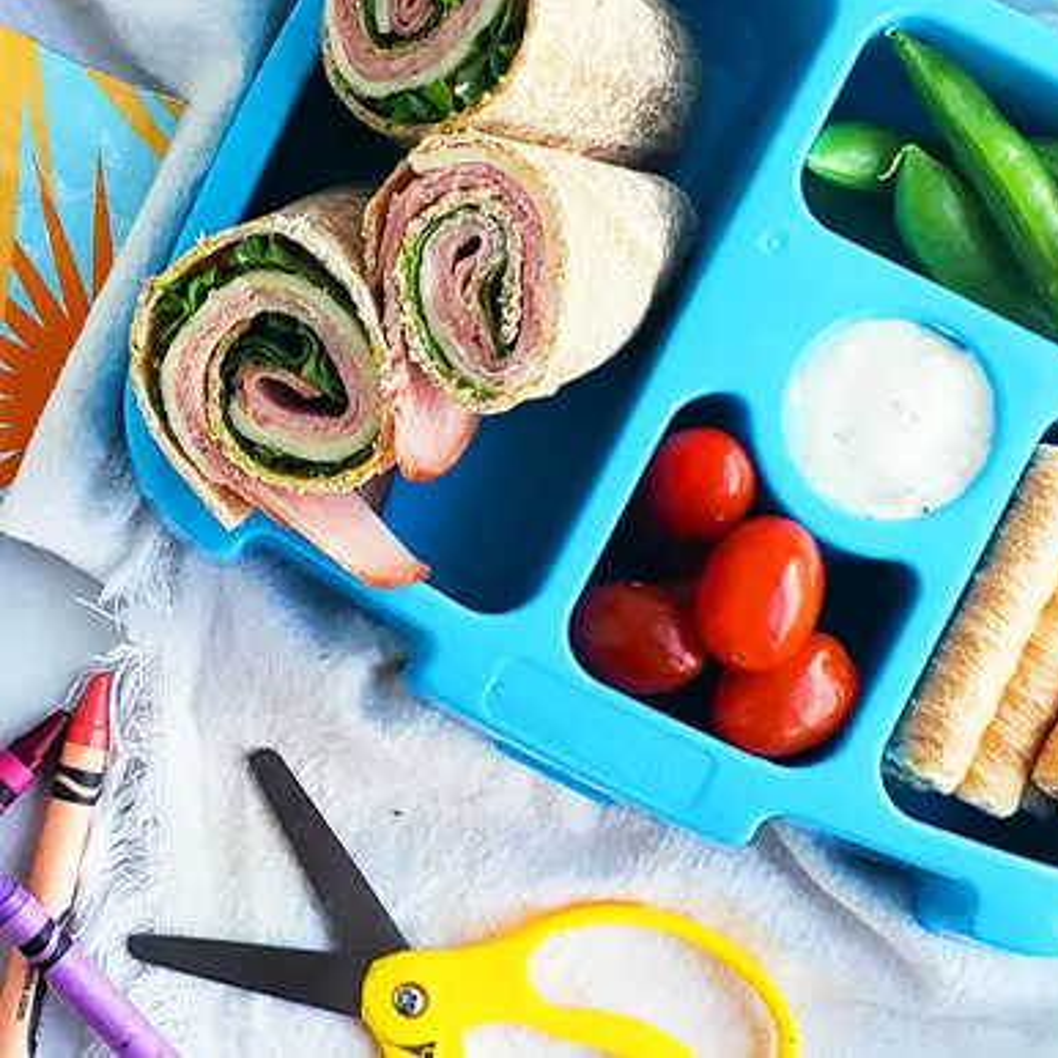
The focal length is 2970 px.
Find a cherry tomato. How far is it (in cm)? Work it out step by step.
Pixel: (760, 593)
Edge pixels: (735, 667), (785, 519)
Apparent size = √((785 - 735)² + (667 - 519)²) = 156 px
True size ≈ 3.1 cm
Depth = focal length × true size / apparent size = 2970 × 3.1 / 156 = 59.0 cm
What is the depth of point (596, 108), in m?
0.581
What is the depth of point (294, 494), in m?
0.566
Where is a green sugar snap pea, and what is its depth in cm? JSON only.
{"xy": [1012, 195], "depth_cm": 60.4}
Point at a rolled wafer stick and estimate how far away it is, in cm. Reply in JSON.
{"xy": [996, 620], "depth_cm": 59.4}
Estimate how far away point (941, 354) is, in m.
0.598
